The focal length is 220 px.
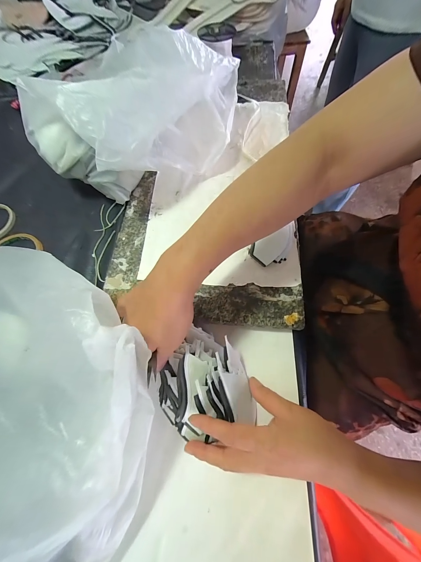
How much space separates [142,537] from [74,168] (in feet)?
1.730

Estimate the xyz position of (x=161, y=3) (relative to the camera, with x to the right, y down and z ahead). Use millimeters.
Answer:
(-169, -963, 775)

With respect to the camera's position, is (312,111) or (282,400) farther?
(312,111)

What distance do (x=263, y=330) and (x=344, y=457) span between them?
15.9 cm

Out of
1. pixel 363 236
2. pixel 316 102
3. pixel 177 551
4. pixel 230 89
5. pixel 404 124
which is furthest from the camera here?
pixel 316 102

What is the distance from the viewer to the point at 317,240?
1.553ft

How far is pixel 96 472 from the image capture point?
0.216 meters

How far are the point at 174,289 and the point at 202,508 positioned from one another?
26.6cm

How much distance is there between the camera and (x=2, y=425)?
0.242 meters

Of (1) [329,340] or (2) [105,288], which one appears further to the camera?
(1) [329,340]

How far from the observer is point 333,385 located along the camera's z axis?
0.410 meters

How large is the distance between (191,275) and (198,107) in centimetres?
31.1

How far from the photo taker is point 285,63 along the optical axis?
119.5cm

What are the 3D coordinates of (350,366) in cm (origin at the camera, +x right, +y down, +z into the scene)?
(24.0, 14.7, 38.4)

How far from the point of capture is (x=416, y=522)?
202mm

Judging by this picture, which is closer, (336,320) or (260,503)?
(260,503)

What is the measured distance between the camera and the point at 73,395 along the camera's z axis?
0.239m

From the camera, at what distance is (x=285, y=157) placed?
0.224m

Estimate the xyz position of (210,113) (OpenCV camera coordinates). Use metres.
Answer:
(0.000, -0.279, 0.372)

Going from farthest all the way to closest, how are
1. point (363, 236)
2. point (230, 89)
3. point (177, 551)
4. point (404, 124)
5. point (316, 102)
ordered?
point (316, 102), point (230, 89), point (363, 236), point (177, 551), point (404, 124)

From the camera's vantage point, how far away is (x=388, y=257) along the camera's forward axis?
1.111 ft

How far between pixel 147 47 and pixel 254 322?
0.452 metres

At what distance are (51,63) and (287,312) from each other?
90.8 centimetres
